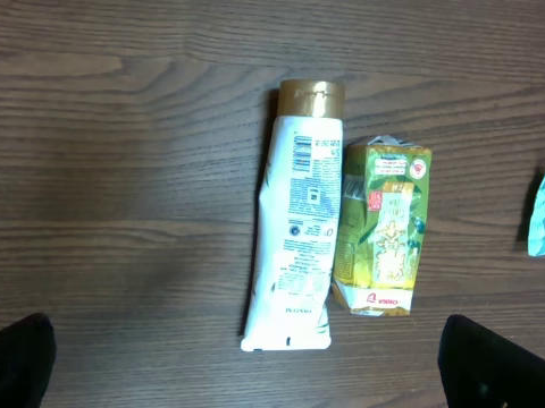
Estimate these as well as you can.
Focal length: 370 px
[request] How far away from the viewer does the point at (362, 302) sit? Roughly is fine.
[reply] 11 inches.
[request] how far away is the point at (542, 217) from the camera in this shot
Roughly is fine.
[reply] 14 inches.
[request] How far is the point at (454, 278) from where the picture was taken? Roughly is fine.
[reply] 14 inches.
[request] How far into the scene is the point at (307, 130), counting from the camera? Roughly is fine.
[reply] 10 inches.
